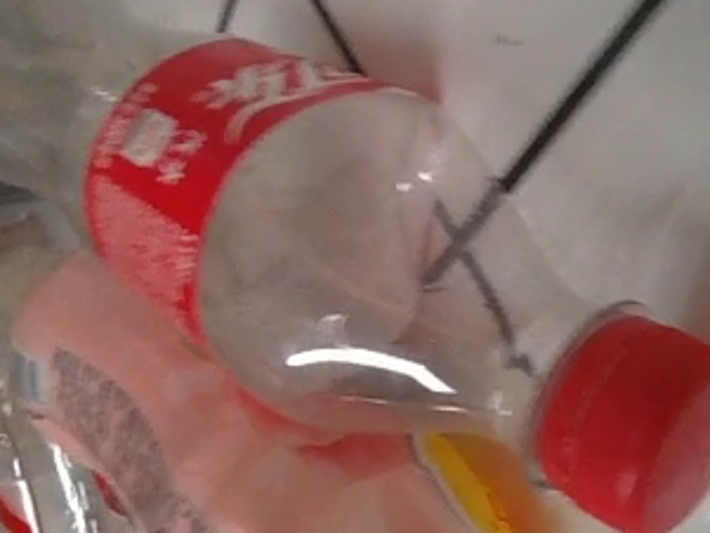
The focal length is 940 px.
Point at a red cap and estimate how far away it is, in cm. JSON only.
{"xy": [642, 404], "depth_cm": 12.6}
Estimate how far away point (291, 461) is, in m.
0.181
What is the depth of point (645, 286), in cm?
15.8
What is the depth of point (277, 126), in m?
0.164
